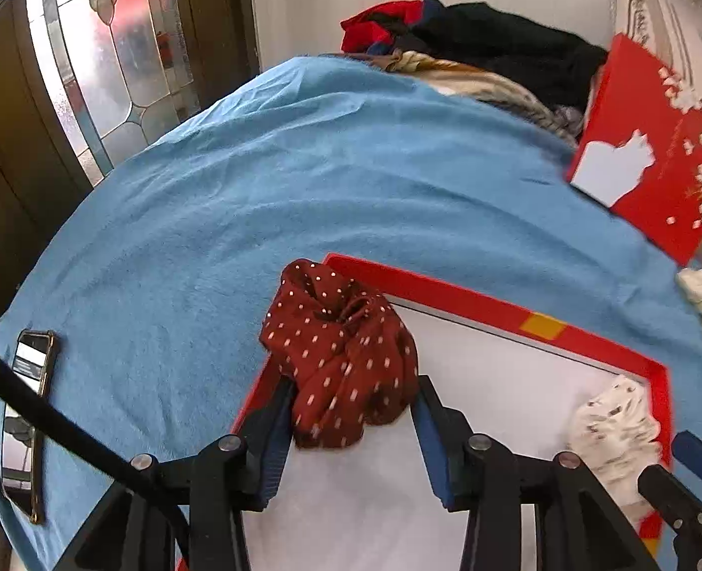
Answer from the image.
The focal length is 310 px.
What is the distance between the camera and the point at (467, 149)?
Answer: Roughly 30.6 cm
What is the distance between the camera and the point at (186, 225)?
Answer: Roughly 22.7 cm
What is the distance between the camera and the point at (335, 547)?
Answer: Roughly 10.6 cm
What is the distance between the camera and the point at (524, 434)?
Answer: Roughly 13.8 cm
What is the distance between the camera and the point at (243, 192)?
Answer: Roughly 25.4 cm
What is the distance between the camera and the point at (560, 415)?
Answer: Roughly 14.2 cm
